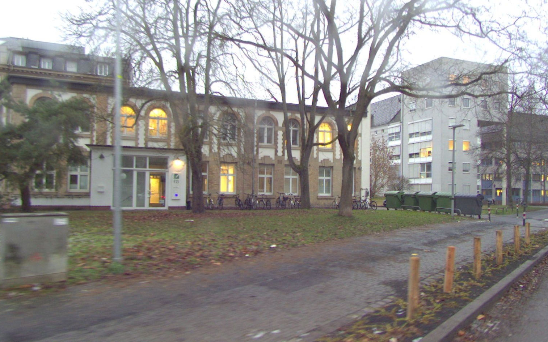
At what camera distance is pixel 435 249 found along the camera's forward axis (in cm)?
823

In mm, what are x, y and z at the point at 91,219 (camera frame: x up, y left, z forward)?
(-1823, 7115, 13690)

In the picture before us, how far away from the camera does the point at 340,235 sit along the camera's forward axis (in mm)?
10107

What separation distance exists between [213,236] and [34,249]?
468cm

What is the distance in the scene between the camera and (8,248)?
15.1ft

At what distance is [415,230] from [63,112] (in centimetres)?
1537

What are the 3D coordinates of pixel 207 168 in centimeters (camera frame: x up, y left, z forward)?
(15, 473, 2558)

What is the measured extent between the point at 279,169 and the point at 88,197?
1315 cm

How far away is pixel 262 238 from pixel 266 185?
1778cm

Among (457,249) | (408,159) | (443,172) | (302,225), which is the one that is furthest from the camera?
(408,159)

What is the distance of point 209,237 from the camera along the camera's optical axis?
9.03m

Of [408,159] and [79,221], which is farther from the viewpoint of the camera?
[408,159]

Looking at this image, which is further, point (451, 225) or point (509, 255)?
point (451, 225)

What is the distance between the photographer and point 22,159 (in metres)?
15.4

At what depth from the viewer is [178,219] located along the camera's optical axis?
14208 millimetres

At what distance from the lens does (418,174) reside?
55.2 m

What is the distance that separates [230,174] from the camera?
85.6 ft

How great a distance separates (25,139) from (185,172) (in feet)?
33.5

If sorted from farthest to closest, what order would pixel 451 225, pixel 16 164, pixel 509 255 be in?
pixel 16 164 → pixel 451 225 → pixel 509 255

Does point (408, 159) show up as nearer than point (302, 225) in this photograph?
No

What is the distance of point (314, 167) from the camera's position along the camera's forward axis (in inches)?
1106

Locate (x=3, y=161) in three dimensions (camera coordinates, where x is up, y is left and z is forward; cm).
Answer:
(41, 1180, 1521)

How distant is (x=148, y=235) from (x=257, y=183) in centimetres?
1749
